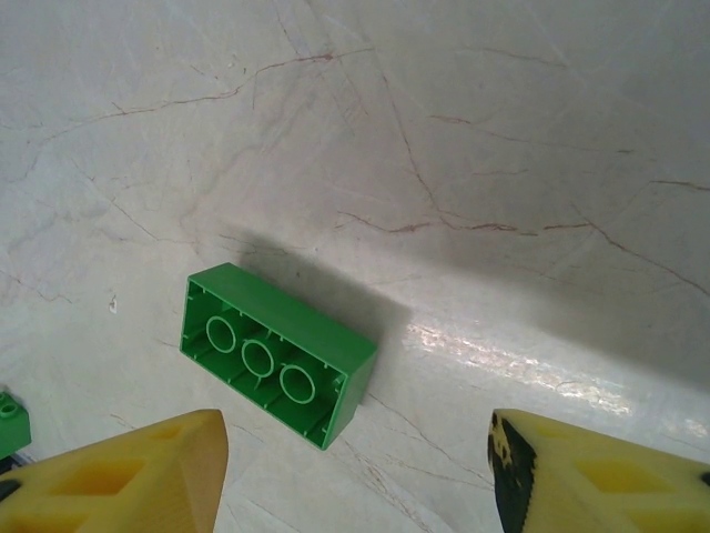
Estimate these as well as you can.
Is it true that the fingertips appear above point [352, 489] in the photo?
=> yes
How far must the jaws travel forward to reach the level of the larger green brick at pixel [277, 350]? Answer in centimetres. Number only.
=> 4.4
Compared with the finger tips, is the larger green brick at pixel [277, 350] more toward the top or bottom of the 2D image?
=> top
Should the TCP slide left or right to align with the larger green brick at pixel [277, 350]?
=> left
